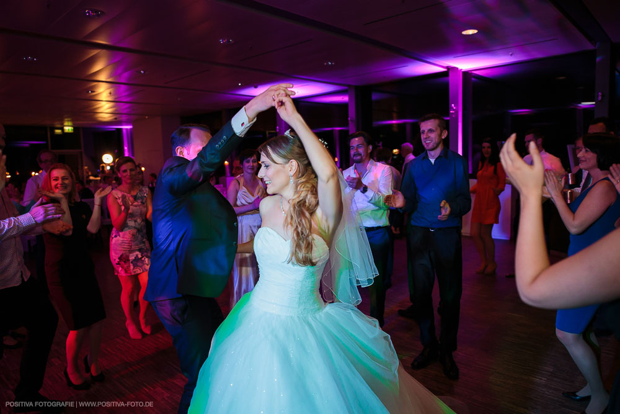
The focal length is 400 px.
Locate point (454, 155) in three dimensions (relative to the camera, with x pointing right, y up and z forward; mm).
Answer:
(1074, 383, 3010)

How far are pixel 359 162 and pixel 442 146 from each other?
0.85 m

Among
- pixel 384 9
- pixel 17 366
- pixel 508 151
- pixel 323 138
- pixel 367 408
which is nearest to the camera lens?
pixel 508 151

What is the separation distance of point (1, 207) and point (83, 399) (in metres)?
1.34

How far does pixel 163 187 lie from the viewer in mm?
2006

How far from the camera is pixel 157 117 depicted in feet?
47.8

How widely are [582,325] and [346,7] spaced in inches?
158

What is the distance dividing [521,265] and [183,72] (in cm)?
790

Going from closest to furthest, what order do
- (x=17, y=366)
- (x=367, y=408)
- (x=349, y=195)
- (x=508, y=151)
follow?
(x=508, y=151), (x=367, y=408), (x=349, y=195), (x=17, y=366)

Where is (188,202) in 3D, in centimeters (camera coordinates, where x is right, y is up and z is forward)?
(-61, 2, 202)

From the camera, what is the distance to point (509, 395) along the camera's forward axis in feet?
8.45

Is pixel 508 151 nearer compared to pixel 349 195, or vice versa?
pixel 508 151

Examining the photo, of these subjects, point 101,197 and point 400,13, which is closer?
point 101,197

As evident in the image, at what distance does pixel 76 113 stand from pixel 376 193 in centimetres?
1284

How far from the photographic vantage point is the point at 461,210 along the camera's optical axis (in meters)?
2.91

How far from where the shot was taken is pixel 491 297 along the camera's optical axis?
445 centimetres

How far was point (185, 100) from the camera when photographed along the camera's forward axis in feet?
36.7

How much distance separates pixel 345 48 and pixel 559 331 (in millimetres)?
5293

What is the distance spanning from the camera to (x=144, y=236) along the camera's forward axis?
12.2ft

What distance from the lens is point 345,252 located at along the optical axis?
1.98 metres

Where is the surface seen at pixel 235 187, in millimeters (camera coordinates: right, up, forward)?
(-761, 202, 4117)

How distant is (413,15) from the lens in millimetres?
5016

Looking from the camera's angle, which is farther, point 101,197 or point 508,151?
point 101,197
